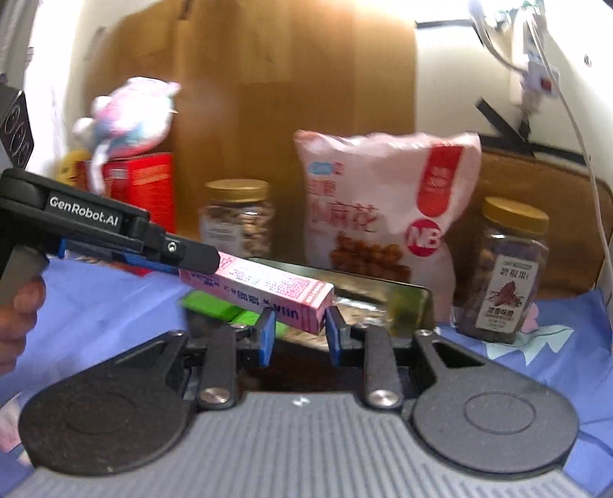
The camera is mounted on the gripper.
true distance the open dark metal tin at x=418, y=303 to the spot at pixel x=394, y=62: 12.3 inches
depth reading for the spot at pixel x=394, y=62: 12.4 inches
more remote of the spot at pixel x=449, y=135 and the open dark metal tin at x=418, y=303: The spot at pixel x=449, y=135
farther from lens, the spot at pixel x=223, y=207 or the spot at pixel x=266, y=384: The spot at pixel x=223, y=207
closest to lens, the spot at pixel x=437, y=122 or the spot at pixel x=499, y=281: The spot at pixel x=499, y=281
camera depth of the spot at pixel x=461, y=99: 12.1 inches
